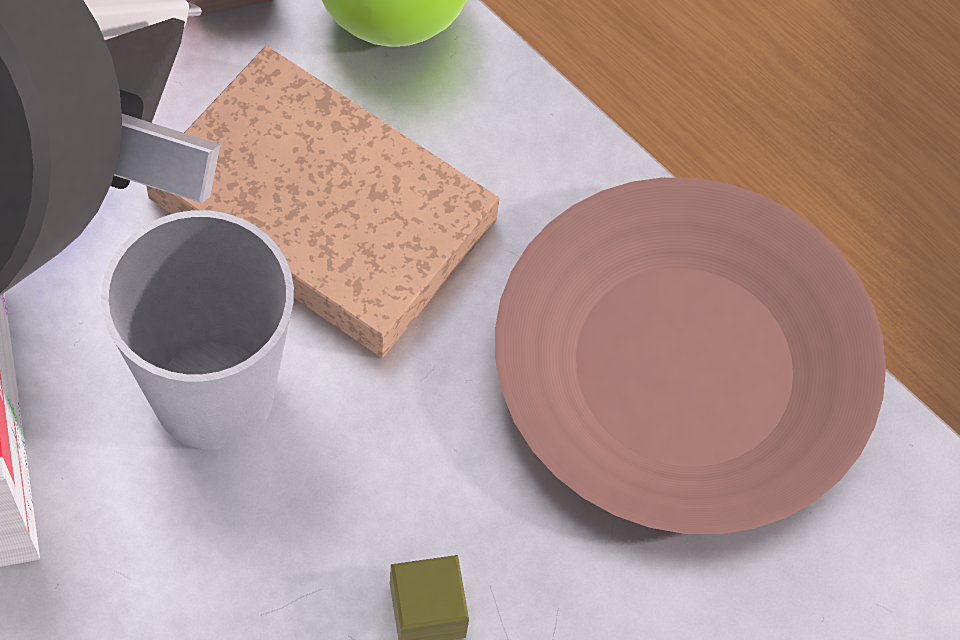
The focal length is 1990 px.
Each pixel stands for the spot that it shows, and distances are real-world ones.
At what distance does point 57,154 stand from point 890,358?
5.407 feet

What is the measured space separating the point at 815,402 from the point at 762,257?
0.241 feet

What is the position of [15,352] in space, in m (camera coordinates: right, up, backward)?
(-0.205, -0.014, -0.876)

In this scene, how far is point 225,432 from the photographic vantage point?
2.755 feet

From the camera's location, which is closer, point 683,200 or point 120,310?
point 120,310

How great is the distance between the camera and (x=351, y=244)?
883 millimetres

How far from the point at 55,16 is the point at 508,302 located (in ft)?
1.632

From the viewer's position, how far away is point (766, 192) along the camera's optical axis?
203.0cm

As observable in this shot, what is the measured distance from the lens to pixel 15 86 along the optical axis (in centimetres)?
37.3

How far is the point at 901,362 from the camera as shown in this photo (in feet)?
6.412

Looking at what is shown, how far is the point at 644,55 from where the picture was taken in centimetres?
209.4

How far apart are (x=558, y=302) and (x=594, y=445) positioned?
70 mm

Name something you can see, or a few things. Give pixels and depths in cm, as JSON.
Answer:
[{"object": "cup", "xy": [201, 322], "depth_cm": 86.5}, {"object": "plate", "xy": [690, 355], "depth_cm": 89.0}]

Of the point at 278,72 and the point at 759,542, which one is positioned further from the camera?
the point at 278,72

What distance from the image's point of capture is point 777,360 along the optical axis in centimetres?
89.2

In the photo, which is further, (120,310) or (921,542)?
(921,542)

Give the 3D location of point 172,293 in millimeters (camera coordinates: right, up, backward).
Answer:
(-130, 11, -839)

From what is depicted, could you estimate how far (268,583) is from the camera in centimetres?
83.7
